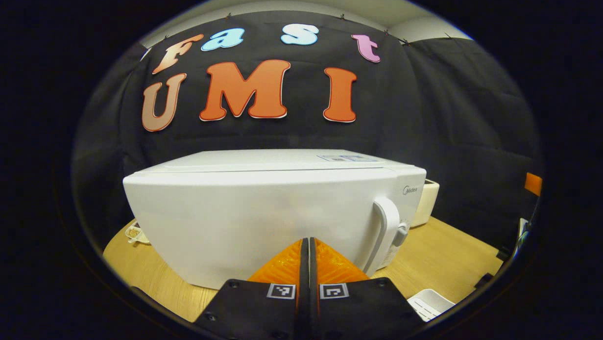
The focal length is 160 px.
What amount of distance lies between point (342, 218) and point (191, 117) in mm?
713

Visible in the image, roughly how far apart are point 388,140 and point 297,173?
728 millimetres

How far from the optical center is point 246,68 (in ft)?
1.700

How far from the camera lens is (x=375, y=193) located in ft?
0.521

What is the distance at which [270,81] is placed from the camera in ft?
1.815

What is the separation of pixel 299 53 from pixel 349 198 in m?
0.752

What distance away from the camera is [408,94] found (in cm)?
63.4

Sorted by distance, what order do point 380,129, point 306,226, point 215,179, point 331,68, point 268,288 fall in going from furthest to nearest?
point 380,129, point 331,68, point 306,226, point 215,179, point 268,288

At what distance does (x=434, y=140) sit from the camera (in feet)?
1.798

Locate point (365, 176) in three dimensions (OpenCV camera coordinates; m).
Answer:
(0.066, 0.008, 0.153)

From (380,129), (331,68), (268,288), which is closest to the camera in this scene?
(268,288)

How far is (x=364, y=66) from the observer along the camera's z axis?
597 millimetres

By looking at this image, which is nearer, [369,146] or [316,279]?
[316,279]

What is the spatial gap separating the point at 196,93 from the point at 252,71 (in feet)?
0.888

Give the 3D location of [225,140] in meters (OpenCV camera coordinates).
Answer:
(-0.316, -0.138, 0.583)

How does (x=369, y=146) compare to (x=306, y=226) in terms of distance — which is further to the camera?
(x=369, y=146)

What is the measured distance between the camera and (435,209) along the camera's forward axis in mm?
559

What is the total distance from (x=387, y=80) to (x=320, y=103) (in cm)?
45.4

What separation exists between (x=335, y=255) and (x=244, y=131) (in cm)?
60.2

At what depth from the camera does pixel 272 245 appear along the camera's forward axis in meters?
0.145

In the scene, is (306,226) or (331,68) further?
(331,68)

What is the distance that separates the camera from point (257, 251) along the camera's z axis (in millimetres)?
143

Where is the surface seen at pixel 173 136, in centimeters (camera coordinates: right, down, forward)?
(-58.4, -17.6, 52.0)
